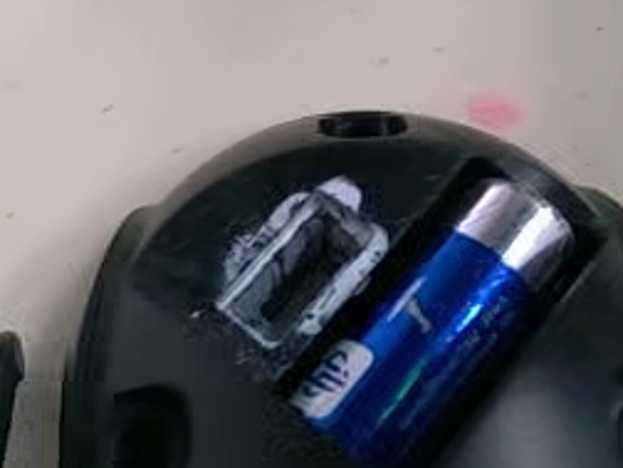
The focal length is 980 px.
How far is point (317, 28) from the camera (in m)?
0.119
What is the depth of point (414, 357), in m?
0.085
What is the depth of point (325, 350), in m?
0.086
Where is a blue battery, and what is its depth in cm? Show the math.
Pixel: (386, 385)
Opposite edges: (399, 289), (491, 361)
Size in the image = √((491 − 399)² + (361 − 289)²) = 117 px
Actual size ≈ 1.0 cm
Depth = focal length × actual size ÷ size in the image = 980 × 1.0 ÷ 117 = 8.4 cm
